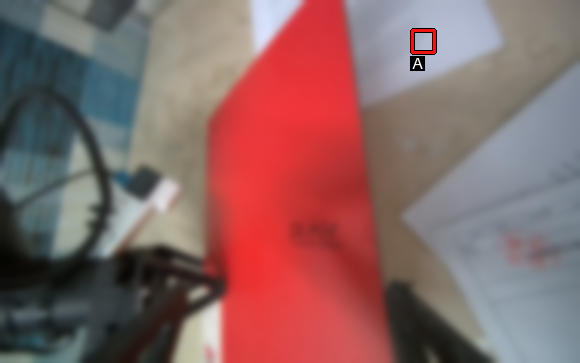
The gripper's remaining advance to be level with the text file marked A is 13 centimetres.
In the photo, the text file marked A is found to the right of the gripper.
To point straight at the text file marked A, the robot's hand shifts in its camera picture up.
